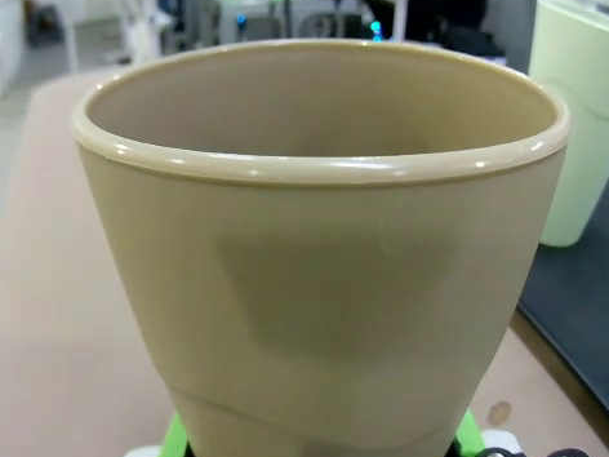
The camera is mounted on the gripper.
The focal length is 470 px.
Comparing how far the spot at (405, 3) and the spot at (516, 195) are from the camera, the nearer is the spot at (516, 195).
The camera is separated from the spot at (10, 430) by 17.6 centimetres.
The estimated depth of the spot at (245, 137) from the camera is 11.0 centimetres.
